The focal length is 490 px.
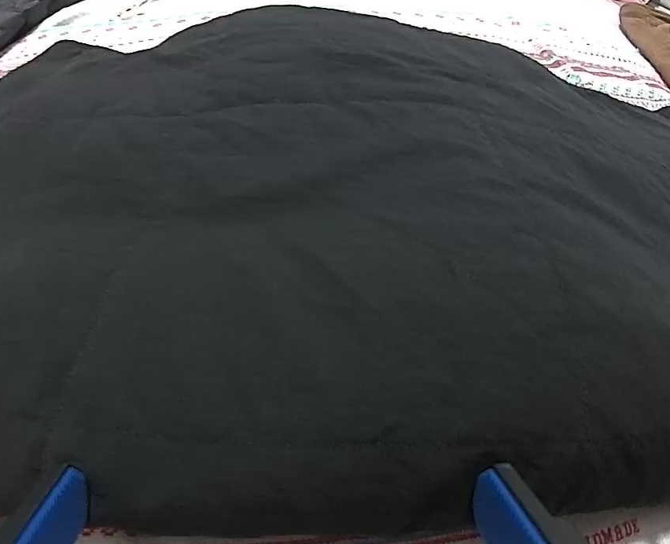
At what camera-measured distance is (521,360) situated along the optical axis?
0.13 meters

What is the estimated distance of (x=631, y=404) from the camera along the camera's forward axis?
5.16 inches

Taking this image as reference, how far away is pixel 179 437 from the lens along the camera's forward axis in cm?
11.4

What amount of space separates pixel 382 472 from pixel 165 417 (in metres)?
0.06

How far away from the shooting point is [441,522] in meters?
0.12

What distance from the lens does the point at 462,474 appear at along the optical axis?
12.1cm

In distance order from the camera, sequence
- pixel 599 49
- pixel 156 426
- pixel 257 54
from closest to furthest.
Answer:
pixel 156 426 < pixel 257 54 < pixel 599 49

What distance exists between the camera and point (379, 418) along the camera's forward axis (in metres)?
0.12

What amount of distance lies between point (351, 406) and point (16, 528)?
3.44 inches

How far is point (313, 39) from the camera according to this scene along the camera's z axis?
27.3 centimetres

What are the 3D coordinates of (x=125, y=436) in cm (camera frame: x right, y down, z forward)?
(-5.5, 4.2, 11.2)

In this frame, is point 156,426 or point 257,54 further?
point 257,54

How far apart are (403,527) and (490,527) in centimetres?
2.9

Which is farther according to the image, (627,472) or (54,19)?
(54,19)

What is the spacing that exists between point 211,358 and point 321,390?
0.102 ft

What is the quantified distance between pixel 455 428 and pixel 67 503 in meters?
0.10

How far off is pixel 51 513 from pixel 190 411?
46 millimetres

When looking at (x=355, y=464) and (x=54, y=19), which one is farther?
(x=54, y=19)

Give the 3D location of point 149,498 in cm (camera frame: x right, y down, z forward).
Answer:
(-4.8, 5.9, 10.9)

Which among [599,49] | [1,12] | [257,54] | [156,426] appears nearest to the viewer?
[156,426]

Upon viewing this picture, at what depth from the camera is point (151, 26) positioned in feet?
1.54

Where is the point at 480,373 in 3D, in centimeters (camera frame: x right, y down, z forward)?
(4.1, 2.7, 12.9)

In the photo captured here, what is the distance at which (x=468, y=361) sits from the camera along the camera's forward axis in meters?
0.13
